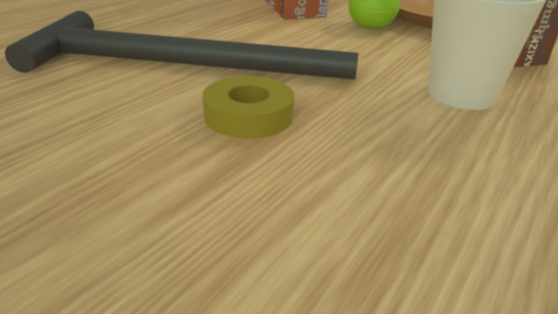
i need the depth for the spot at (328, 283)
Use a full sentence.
Relative to the camera, the spot at (328, 283) sits at a depth of 22 cm.
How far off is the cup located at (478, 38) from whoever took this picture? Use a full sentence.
Along the camera's viewing axis, the cup located at (478, 38) is 35 cm out.
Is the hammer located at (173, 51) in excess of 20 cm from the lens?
yes
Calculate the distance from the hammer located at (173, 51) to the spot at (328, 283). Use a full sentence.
The estimated distance from the spot at (328, 283) to the hammer located at (173, 51) is 29 cm.
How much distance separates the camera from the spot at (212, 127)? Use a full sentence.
In this image, the depth of the spot at (212, 127) is roughly 34 cm.
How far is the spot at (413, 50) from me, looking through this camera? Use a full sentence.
The spot at (413, 50) sits 51 cm from the camera.
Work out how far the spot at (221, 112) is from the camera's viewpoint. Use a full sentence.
The distance from the camera to the spot at (221, 112) is 33 cm.
